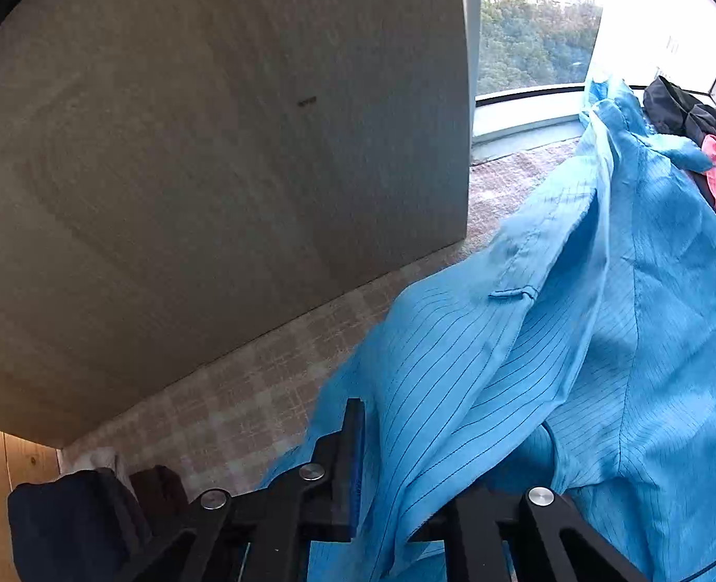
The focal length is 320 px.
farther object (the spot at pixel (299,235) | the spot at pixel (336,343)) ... the spot at pixel (336,343)
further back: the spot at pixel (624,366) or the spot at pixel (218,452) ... the spot at pixel (218,452)
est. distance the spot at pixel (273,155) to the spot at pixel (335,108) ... 4.1 centimeters
